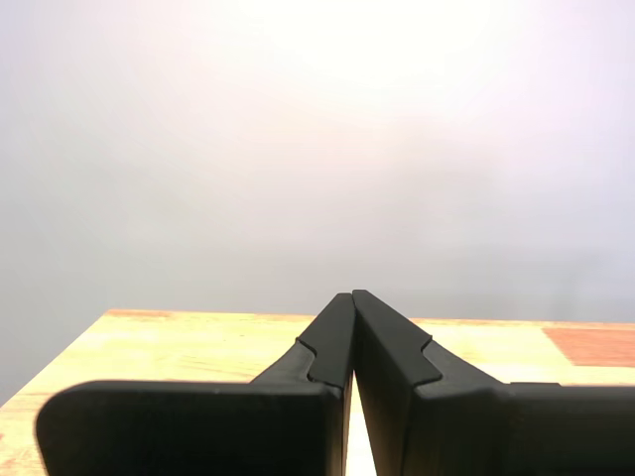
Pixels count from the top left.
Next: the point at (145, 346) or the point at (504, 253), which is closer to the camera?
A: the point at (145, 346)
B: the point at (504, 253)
A
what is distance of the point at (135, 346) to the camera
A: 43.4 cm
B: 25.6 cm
A
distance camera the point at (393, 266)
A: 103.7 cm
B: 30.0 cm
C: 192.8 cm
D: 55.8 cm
A
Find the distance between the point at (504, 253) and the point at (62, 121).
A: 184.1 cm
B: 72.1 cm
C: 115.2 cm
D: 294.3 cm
C
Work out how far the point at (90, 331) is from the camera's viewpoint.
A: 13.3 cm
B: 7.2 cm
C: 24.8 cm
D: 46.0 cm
D
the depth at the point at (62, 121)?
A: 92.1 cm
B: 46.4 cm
A
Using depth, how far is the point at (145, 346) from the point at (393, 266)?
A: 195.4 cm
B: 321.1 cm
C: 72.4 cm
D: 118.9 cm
C
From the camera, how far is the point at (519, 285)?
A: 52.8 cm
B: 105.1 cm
B
